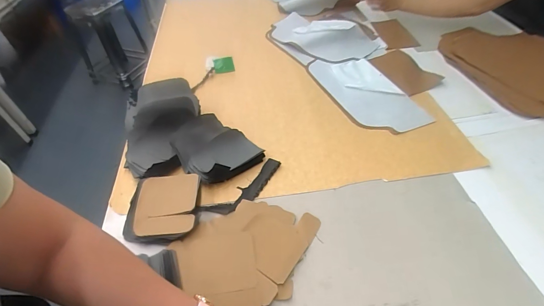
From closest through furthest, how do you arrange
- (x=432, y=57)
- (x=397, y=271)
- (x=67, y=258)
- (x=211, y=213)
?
(x=67, y=258) < (x=397, y=271) < (x=211, y=213) < (x=432, y=57)

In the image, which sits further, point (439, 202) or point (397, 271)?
point (439, 202)

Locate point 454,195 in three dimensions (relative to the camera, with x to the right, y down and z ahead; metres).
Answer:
(0.354, 0.082, 0.583)

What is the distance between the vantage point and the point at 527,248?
0.510 metres

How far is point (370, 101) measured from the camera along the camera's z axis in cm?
77.7

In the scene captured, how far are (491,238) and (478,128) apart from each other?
298mm

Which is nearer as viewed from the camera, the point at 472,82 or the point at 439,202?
the point at 439,202

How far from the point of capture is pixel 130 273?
0.341 metres

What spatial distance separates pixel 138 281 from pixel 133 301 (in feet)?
0.067

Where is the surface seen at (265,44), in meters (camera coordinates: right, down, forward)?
(-0.023, -0.379, 1.045)

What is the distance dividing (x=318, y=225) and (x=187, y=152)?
0.312 metres

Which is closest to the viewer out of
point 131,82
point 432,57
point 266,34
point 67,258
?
point 67,258

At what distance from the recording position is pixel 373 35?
101.6 cm

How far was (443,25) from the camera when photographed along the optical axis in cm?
107.3

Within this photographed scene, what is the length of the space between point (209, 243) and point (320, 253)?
19.1 cm

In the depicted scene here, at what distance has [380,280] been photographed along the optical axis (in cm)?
48.6

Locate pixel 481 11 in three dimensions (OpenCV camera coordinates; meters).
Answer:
(0.709, -0.478, 1.015)

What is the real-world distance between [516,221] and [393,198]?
0.702ft

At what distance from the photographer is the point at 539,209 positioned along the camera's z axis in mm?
561

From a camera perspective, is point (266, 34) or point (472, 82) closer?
point (472, 82)

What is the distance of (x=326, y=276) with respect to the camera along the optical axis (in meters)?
0.493

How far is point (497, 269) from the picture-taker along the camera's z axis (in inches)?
19.49

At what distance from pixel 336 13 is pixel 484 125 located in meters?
0.717
